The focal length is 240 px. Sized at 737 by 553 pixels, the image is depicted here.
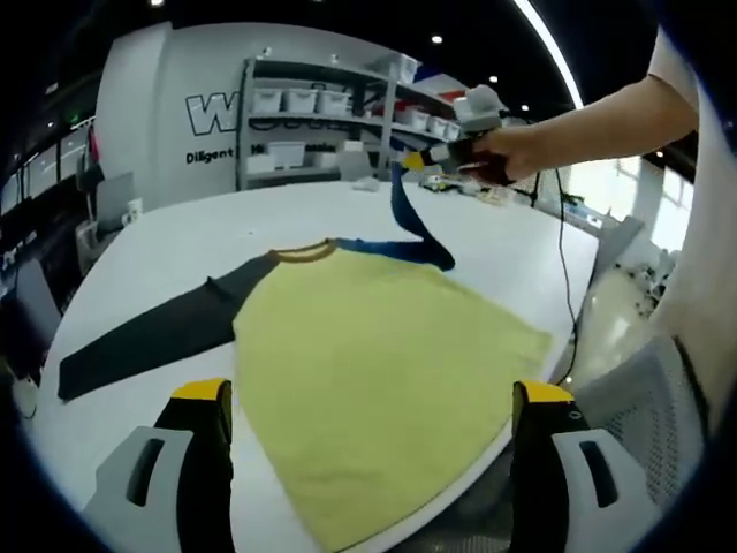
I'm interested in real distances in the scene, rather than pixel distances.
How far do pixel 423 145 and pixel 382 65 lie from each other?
161.1 cm

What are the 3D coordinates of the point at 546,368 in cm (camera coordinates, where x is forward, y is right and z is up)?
(24.2, 22.5, -12.0)

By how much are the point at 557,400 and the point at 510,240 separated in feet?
2.38

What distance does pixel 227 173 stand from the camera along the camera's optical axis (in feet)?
6.90

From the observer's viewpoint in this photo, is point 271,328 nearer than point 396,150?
Yes

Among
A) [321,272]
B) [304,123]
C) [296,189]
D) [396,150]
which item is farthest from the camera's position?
[396,150]

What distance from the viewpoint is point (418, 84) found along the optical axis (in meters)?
3.01

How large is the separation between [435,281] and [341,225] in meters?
0.31

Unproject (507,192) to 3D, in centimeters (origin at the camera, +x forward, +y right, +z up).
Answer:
(157.7, 101.4, 62.7)

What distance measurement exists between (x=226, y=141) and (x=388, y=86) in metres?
1.83

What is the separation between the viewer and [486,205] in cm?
117.9

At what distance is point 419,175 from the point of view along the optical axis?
5.426 ft

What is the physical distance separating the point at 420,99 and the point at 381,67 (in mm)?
782

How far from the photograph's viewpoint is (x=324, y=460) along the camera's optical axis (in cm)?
14.8

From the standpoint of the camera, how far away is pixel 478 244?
0.60 metres

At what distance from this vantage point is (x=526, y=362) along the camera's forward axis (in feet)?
0.83

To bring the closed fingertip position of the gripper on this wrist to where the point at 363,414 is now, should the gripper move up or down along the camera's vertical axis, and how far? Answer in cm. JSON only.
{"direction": "down", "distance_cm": 7.1}

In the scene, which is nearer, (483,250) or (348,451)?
(348,451)

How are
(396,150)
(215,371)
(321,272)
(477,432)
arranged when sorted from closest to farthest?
1. (477,432)
2. (215,371)
3. (321,272)
4. (396,150)

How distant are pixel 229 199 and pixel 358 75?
7.140 ft

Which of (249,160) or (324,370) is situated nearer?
(324,370)

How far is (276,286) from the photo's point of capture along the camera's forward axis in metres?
0.34

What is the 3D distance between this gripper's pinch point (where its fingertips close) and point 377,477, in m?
0.10

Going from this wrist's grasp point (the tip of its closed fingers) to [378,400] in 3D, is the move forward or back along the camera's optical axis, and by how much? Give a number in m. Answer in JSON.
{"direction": "forward", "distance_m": 0.081}

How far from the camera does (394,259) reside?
1.496 ft

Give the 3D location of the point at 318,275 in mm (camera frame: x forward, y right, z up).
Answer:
(382, -87, 0)

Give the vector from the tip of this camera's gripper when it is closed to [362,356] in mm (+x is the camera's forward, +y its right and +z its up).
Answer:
(126, -9, -35)
